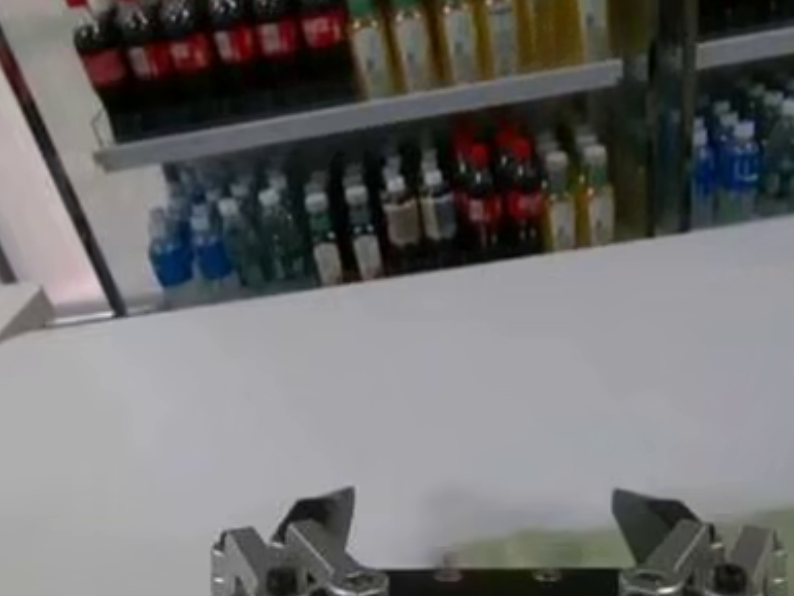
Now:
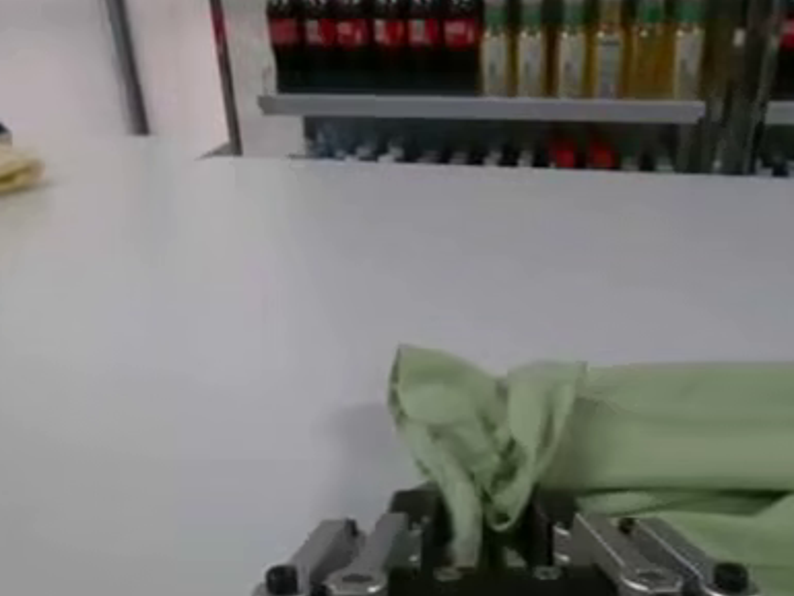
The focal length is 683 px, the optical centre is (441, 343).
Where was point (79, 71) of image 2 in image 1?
out of view
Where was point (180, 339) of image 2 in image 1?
out of view
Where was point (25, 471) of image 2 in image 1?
out of view
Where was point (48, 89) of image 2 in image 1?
out of view
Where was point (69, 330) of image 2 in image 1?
out of view
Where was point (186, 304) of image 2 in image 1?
out of view
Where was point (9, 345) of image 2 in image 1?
out of view
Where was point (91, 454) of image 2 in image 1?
out of view
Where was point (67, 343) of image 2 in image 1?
out of view
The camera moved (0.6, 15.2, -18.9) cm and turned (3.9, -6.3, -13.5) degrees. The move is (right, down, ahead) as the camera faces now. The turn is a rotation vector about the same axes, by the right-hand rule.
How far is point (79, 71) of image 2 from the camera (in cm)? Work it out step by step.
Match in image 1: out of view, so can't triangulate
Depth ≈ 210.7 cm
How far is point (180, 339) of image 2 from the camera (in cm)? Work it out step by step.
Match in image 1: out of view, so can't triangulate
Depth ≈ 32.5 cm
